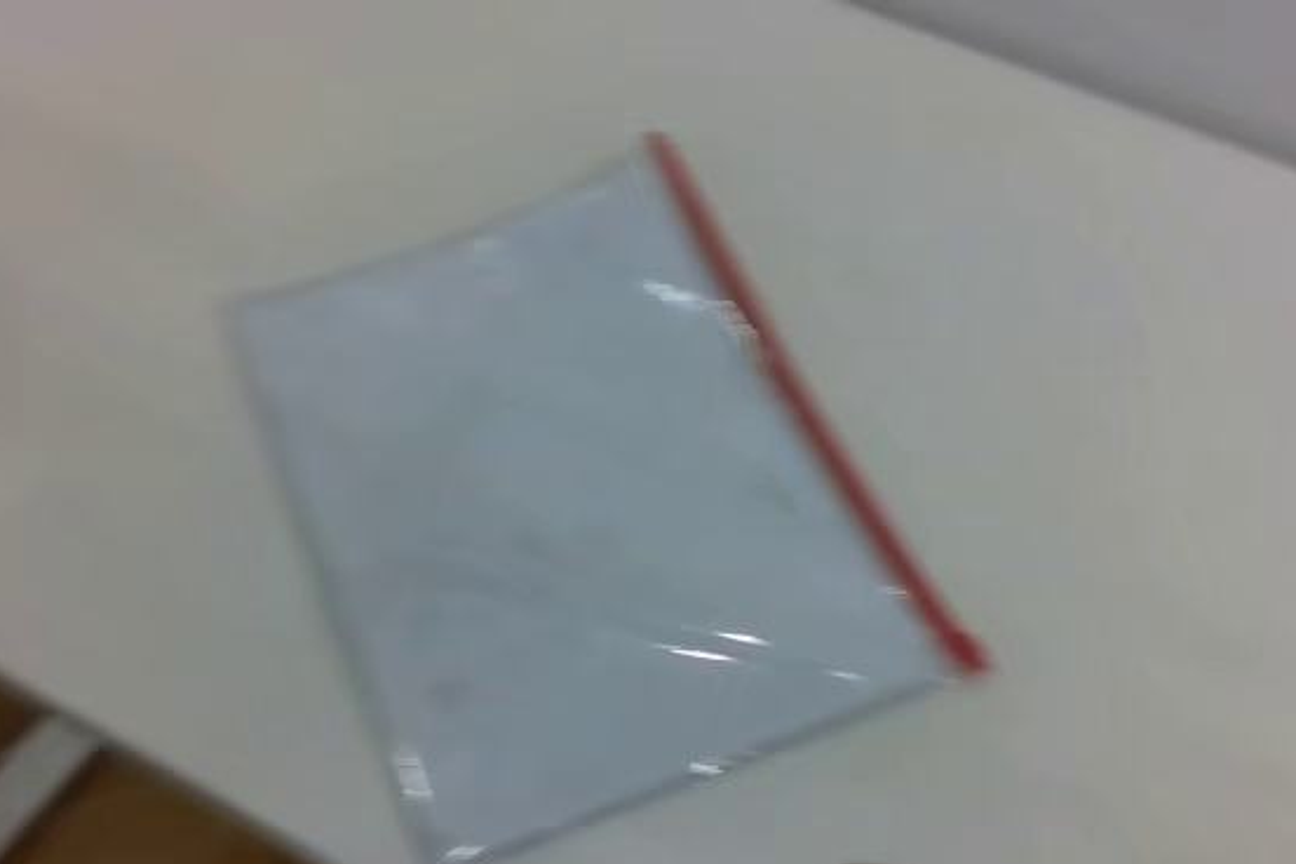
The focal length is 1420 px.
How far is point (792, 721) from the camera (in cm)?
56.0
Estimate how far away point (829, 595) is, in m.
0.593
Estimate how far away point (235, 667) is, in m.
0.570
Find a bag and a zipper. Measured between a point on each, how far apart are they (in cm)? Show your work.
Bag: pixel (555, 494), depth ~ 61.9 cm
Zipper: pixel (813, 412), depth ~ 64.6 cm
Difference in the image plane ~ 12.2 cm
Depth difference = 64.6 - 61.9 = 2.7 cm
Distance = sqrt(difference in the image plane**2 + depth difference**2) = sqrt(12.2**2 + 2.7**2) = 12.5 cm
